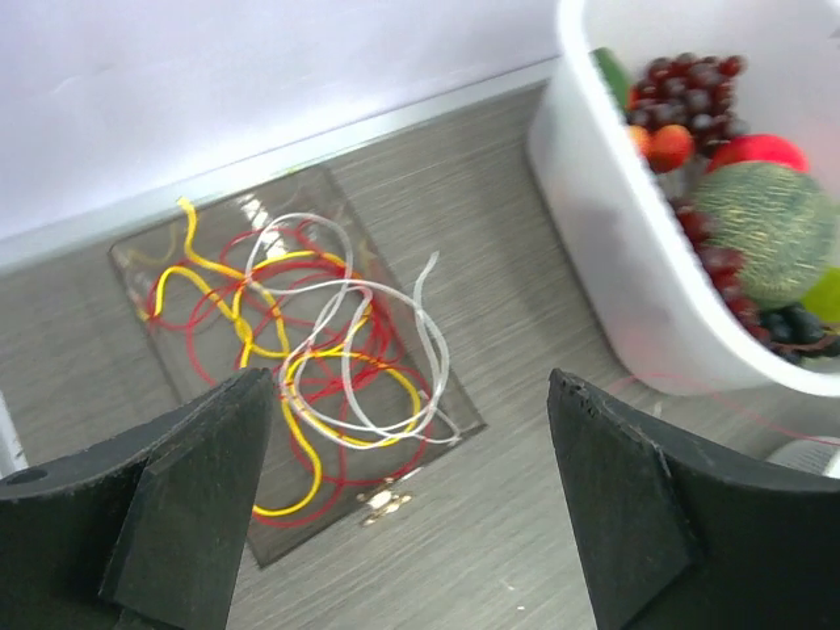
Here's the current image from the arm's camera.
If a plan requires the netted melon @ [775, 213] to be left of the gripper in the camera view, is that requirement met?
a) yes b) no
b
Pushing it away from the image centre, which direction does the netted melon go: left or right?
a) right b) left
a
